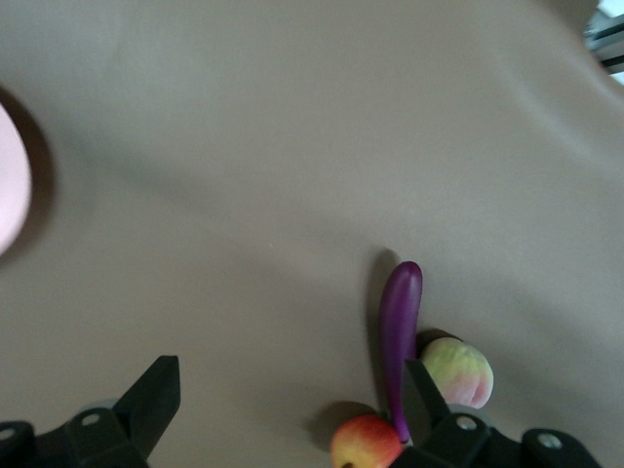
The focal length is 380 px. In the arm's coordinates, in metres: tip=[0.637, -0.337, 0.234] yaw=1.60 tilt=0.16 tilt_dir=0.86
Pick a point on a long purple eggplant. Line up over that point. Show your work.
Long purple eggplant: pixel (402, 294)
Where the gripper would land: (278, 255)
Offset right in the image ≈ 0.119 m
Offset up in the image ≈ -0.036 m
Image right, in the arm's axes = (cos(yaw), sin(yaw)) = (cos(1.60), sin(1.60)) = (-0.029, 1.000)
Image up, in the arm's axes = (-sin(yaw), cos(yaw)) = (-1.000, -0.029)
Move = offset right · image right + offset up · image up = 0.119 · (-0.029, 1.000) + (-0.036) · (-1.000, -0.029) = (0.033, 0.120) m
Goal = tip + move = (0.637, -0.337) + (0.033, 0.120) = (0.670, -0.217) m
Distance to move = √(0.033² + 0.120²) = 0.124 m
Lined up before the move (within 0.02 m)? 0.124 ≥ 0.02, so no
